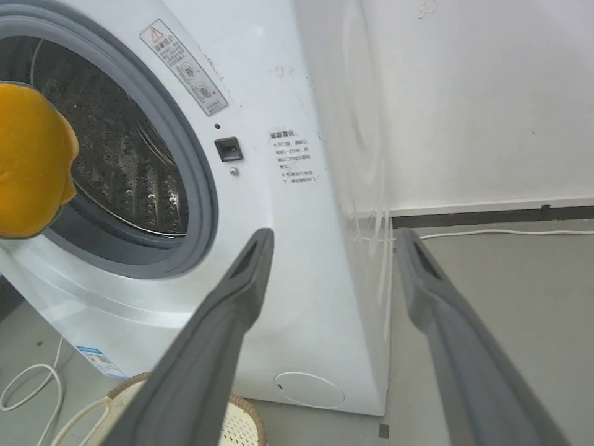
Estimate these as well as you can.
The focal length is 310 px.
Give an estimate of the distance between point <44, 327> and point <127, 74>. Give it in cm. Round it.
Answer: ~104 centimetres.
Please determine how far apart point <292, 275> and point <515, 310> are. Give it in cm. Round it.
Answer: ~52 centimetres.
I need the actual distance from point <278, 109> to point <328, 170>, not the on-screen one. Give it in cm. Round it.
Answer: ~6 centimetres.
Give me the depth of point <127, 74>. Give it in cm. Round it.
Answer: ~27 centimetres.
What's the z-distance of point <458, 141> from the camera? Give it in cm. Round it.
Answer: ~69 centimetres.
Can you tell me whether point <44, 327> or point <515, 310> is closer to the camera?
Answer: Point <515, 310>.
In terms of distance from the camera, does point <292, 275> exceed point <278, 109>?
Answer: Yes.
